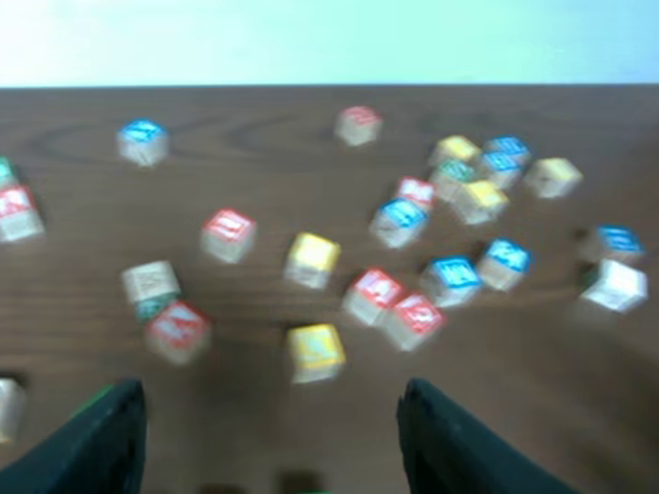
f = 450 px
### Tell me how far the end effector's fingertips are from the yellow block at column 316, row 345.
22.7 centimeters

### Left of the end effector or right of it, where's the white-faced cube at column 615, row 283?
Right

### Along the line the hand is pointing, how far ahead of the fingertips does the white-faced cube at column 615, row 283 lie?
26.7 centimeters

